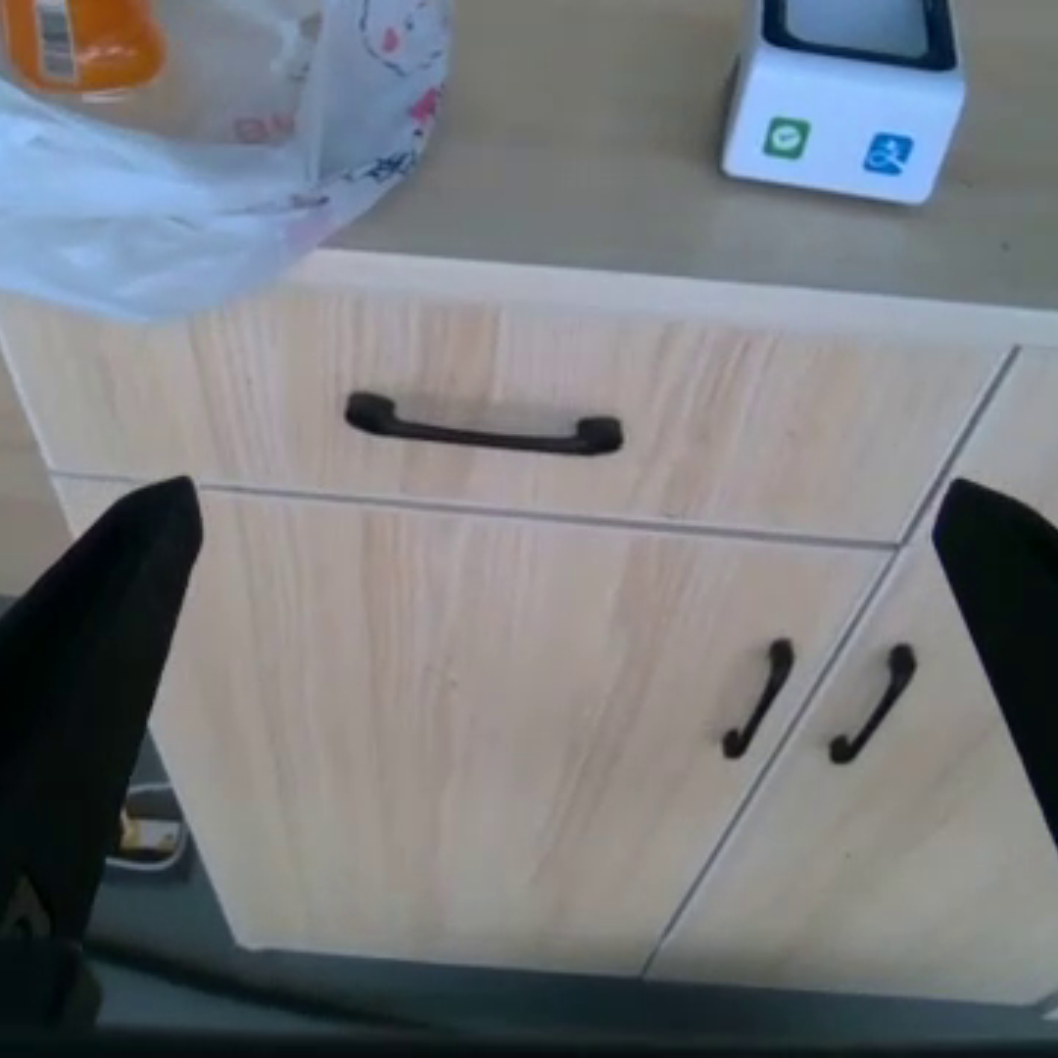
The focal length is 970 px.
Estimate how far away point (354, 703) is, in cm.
64.8
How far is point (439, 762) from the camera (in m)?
0.701
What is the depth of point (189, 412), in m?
0.466
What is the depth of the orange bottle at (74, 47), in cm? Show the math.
Actual size ≈ 6.6 cm
Edge pixels: (7, 47), (166, 47)
Size in pixels = 166 − 7 = 159 px
Depth = focal length × actual size / size in pixels = 970 × 6.6 / 159 = 40.3 cm
